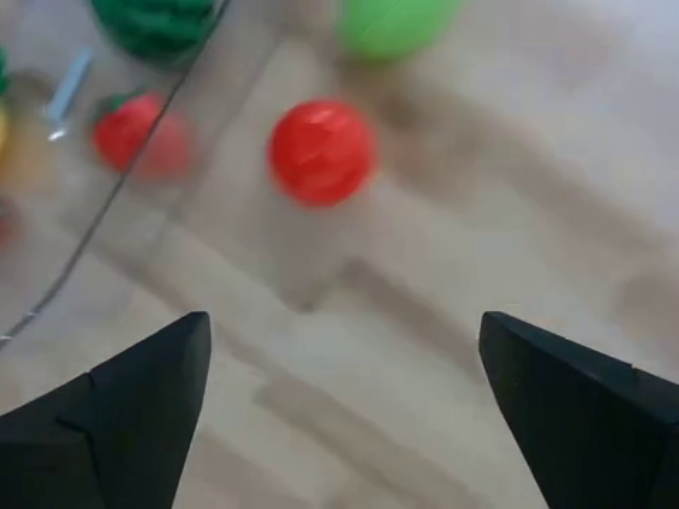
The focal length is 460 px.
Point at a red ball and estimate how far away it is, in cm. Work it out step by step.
Location: (323, 150)
Opposite edges: (268, 153), (376, 153)
Apparent span = 376 - 268 = 108 px
Actual span ~ 5.3 cm
Distance = focal length * actual span / apparent span = 460 * 5.3 / 108 = 22.6 cm
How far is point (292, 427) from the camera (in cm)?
26.0
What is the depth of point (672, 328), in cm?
24.2
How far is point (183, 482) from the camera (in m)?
0.27
